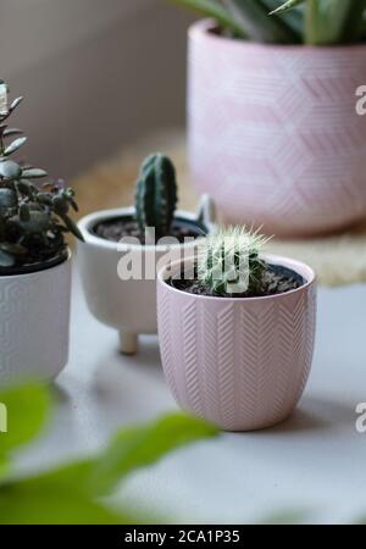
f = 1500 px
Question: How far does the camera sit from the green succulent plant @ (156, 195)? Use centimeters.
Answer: 88.6 cm.

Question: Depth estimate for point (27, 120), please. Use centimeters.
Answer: Around 118.6 cm.

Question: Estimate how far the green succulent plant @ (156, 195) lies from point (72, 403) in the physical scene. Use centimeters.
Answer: ~13.3 cm

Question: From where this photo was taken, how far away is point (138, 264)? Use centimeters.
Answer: Roughly 86.8 cm from the viewpoint.

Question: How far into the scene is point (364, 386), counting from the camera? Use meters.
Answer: Close to 0.866 m.

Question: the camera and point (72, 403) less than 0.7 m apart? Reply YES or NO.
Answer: NO.

